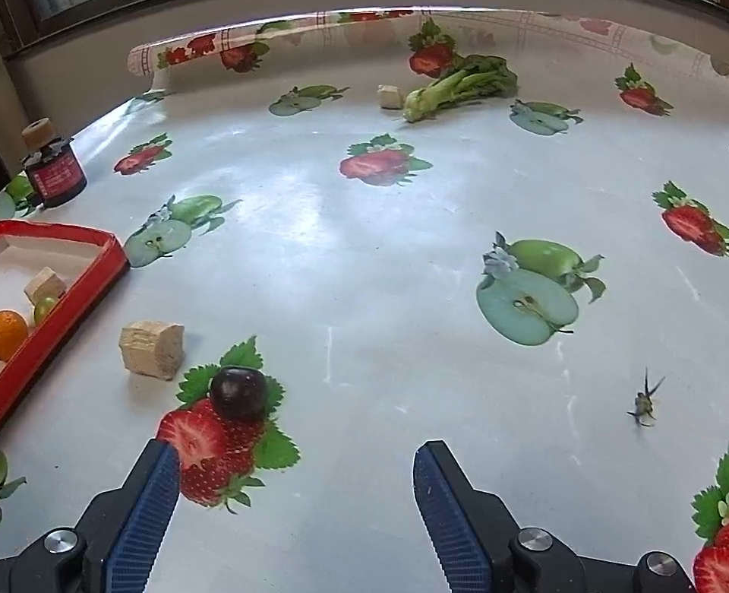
Q: Depth reading at the plum located at (238, 393) in cm?
A: 20.2 cm
Q: Depth reading at pixel (356, 125) in cm?
A: 43.5 cm
Q: Depth reading at the leafy green vegetable located at (460, 84) in cm?
A: 44.3 cm
Q: Depth reading at pixel (89, 399) in cm?
A: 22.6 cm
Q: Depth reading at pixel (689, 300) in cm?
A: 24.4 cm
Q: Depth reading at pixel (185, 505) in cm?
A: 18.2 cm
Q: Range to pixel (289, 455) in cm?
A: 19.9 cm
